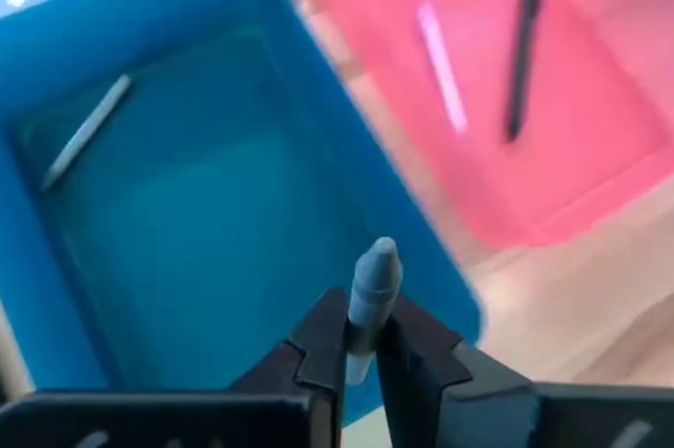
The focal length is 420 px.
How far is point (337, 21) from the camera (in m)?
0.294
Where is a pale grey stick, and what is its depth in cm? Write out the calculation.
Position in the image: (85, 125)
Endpoints: (43, 188), (128, 76)
Span in the image = sqrt((128 - 43)^2 + (188 - 76)^2) = 141 px
Physical span ≈ 8.9 cm
Depth = focal length * physical span / span in the image = 420 * 8.9 / 141 = 26.5 cm
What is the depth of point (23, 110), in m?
0.263
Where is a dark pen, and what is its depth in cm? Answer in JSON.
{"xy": [523, 67], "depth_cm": 28.4}
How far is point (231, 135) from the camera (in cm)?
27.2
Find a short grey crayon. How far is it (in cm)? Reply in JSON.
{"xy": [370, 295], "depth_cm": 7.7}
